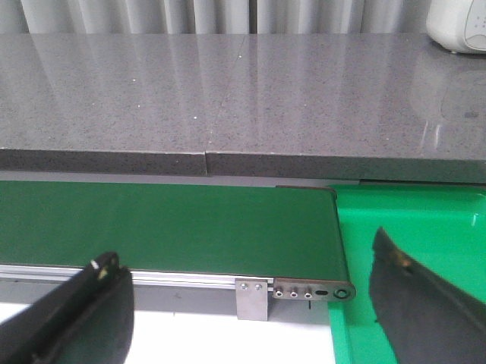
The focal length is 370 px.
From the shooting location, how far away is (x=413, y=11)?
3.296 feet

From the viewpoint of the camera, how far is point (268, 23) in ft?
3.43

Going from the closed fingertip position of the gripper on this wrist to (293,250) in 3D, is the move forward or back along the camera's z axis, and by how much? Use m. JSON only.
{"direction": "forward", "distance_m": 0.294}

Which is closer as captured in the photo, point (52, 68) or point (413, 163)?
point (413, 163)

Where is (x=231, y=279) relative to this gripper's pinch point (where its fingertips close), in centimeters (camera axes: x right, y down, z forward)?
(-1.2, 7.7, 26.9)

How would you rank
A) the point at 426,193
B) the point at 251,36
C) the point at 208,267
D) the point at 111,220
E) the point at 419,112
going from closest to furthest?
the point at 208,267 < the point at 111,220 < the point at 426,193 < the point at 419,112 < the point at 251,36

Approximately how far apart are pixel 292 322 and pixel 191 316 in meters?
0.11

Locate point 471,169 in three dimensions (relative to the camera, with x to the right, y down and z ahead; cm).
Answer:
(31.1, -0.5, 50.7)

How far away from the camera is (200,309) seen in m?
0.43

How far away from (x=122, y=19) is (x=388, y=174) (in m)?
0.90

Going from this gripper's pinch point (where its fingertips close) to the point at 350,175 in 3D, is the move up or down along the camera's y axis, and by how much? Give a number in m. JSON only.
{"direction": "up", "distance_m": 0.029}

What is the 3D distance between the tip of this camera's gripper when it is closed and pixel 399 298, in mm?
43

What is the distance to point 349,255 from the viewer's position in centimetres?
49.4

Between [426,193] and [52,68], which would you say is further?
[52,68]

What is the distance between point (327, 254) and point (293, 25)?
0.81 meters

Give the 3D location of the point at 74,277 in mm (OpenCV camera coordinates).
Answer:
(-42, 26, 96)

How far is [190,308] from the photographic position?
435 mm

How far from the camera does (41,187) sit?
0.51 m

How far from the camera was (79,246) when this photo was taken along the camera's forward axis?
425mm

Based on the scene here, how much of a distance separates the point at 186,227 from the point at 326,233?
0.17 m

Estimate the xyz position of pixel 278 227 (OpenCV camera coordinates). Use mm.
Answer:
(44, 64, 440)

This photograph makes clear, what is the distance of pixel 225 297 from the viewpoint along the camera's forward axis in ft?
1.46

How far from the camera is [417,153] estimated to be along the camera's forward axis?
0.52 meters

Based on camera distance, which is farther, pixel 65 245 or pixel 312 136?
pixel 312 136

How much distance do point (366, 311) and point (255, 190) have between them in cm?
19.4

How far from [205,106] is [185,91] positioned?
0.09m

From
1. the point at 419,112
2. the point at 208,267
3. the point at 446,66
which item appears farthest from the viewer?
the point at 446,66
